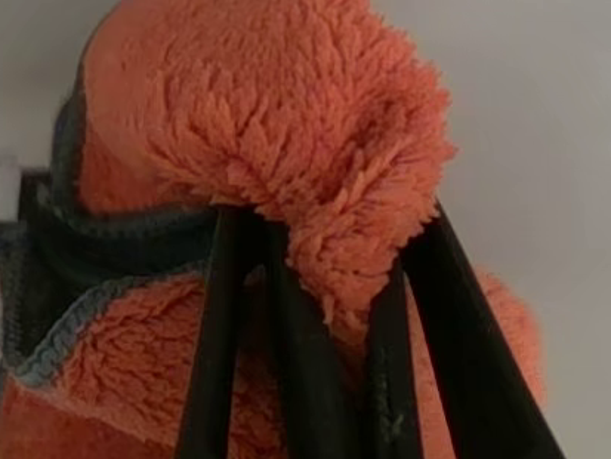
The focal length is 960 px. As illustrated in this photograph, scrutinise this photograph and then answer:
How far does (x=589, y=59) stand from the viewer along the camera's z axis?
0.837 feet

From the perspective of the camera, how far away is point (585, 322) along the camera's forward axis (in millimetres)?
255

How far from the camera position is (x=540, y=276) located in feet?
0.841

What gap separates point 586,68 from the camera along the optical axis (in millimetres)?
256

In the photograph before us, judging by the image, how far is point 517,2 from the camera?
0.830 ft

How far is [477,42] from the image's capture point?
256 mm

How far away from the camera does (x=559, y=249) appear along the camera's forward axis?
25.6cm

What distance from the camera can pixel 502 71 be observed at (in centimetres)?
25.7

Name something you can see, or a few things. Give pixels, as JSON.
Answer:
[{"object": "towel", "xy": [253, 111]}]
